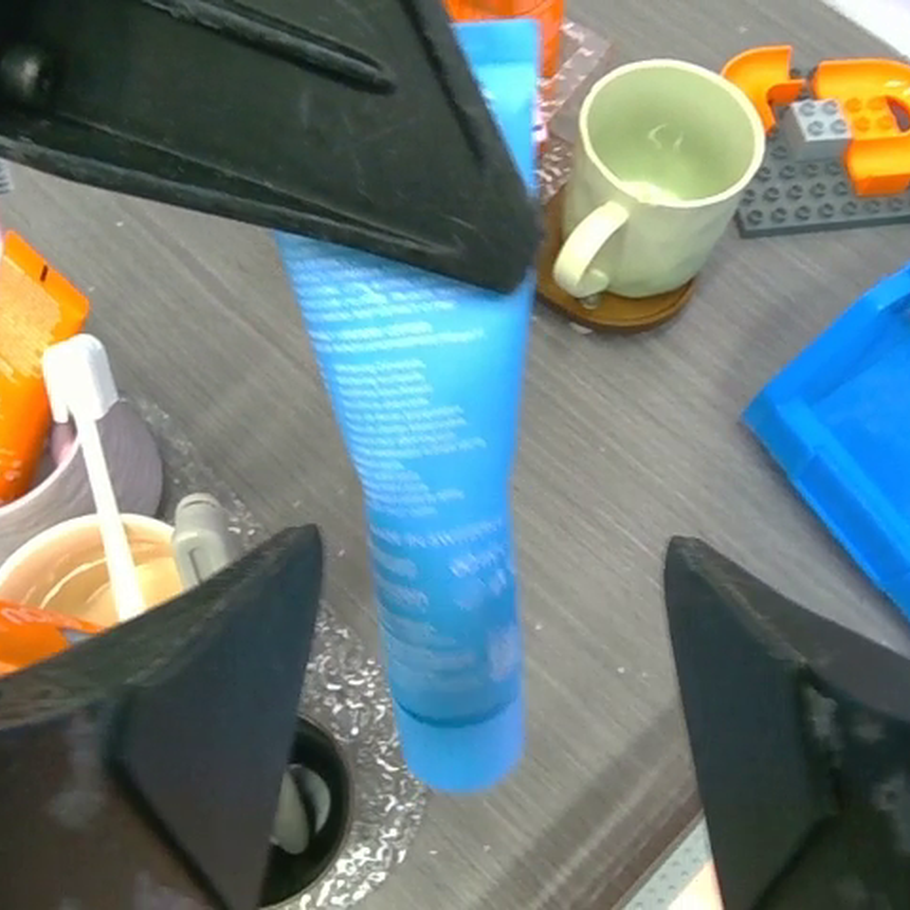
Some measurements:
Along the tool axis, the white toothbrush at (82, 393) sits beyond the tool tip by 12 centimetres.
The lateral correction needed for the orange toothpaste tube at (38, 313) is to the left.
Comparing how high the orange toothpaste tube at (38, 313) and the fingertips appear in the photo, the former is higher.
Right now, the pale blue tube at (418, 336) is 4 centimetres from the gripper tips.
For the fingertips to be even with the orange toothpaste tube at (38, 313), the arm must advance 15 centimetres.
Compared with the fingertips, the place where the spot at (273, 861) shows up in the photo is lower.
